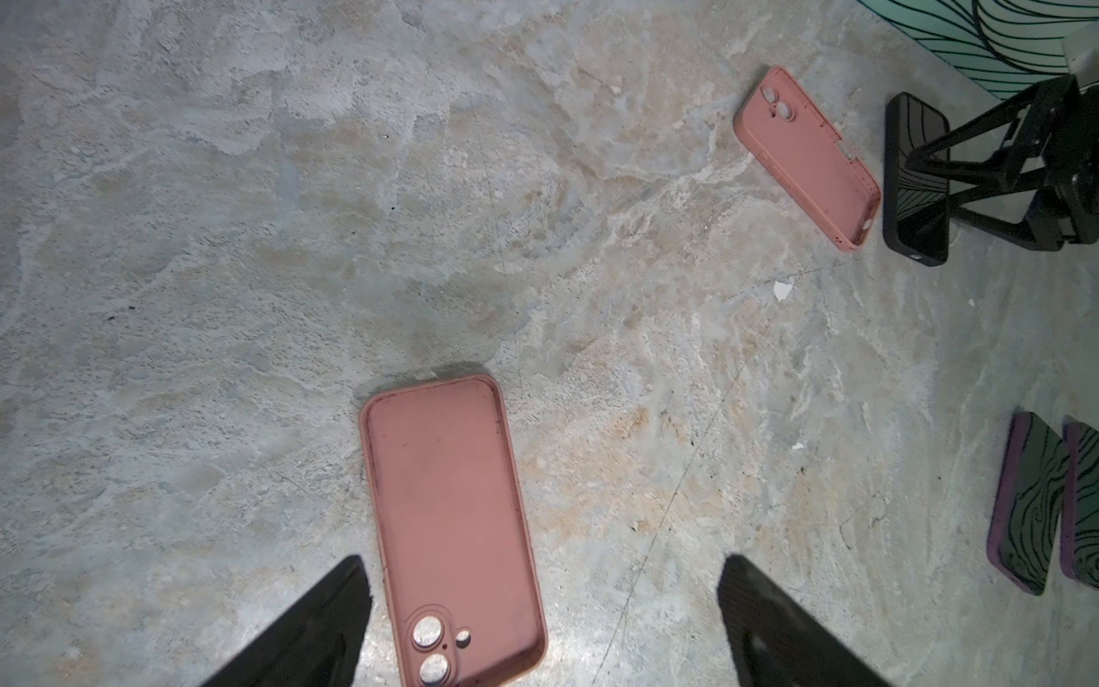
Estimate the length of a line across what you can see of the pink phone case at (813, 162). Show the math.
Physical size ≈ 15.3 cm
Edges: (752, 93), (870, 226)
Size in pixels = √((870 − 752)² + (226 − 93)²) = 178 px
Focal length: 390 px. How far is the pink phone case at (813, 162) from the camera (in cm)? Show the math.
Depth = focal length × physical size / size in pixels = 390 × 15.3 / 178 = 33.5 cm
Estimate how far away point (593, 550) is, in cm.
23.1
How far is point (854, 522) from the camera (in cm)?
29.7
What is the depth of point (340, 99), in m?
0.217
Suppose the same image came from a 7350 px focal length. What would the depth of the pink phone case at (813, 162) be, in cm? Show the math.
Depth = focal length × physical size / size in pixels = 7350 × 15.3 / 178 = 631.8 cm
